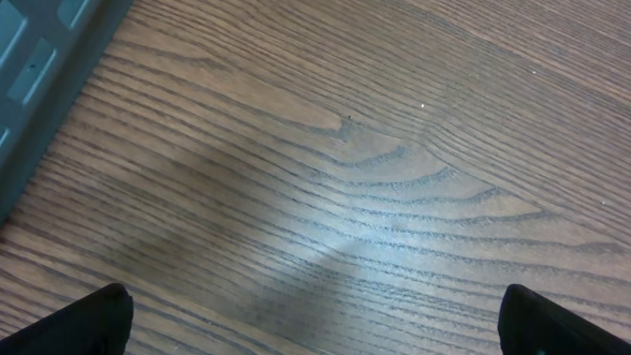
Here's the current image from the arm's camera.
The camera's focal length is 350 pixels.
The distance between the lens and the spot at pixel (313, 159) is 19.5 centimeters.
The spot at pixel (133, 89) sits 18.8 centimeters from the camera.
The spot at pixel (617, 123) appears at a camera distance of 22.7 centimeters.
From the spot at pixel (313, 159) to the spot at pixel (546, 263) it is 14.9 centimeters.
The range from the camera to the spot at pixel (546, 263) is 20.3 centimeters.
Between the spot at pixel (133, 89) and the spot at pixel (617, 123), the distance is 29.8 centimeters.
